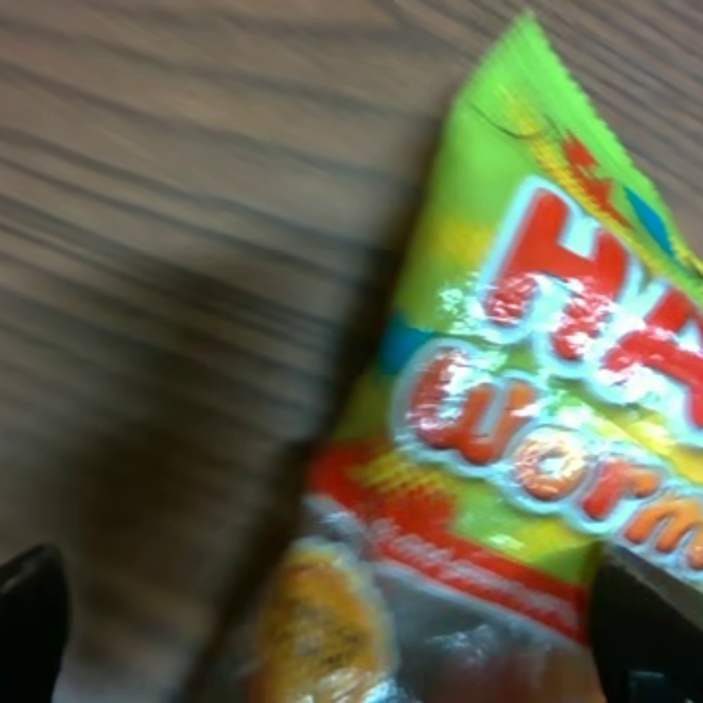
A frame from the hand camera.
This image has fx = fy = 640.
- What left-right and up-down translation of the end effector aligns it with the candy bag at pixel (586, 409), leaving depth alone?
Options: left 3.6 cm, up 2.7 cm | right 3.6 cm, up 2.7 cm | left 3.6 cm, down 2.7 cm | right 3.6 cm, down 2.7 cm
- right 3.6 cm, up 2.7 cm
